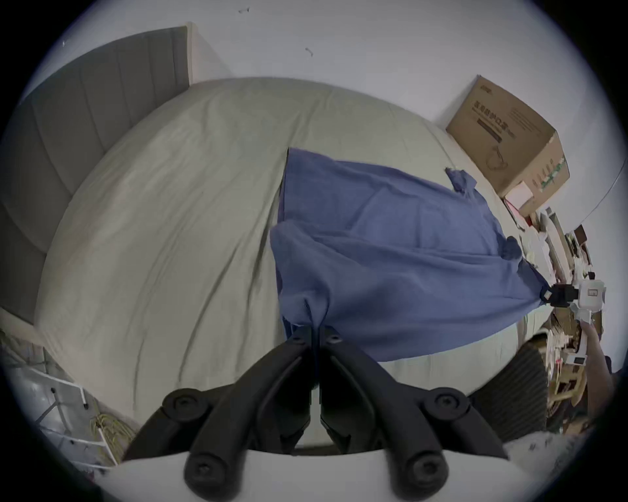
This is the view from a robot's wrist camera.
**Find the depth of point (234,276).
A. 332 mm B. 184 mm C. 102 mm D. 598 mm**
B

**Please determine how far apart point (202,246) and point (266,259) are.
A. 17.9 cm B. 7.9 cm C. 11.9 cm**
B

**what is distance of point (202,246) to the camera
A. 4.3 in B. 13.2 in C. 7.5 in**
C

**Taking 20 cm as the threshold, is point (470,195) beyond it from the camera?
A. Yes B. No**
A

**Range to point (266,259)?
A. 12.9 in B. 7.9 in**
B

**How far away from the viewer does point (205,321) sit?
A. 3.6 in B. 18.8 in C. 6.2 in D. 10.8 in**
C

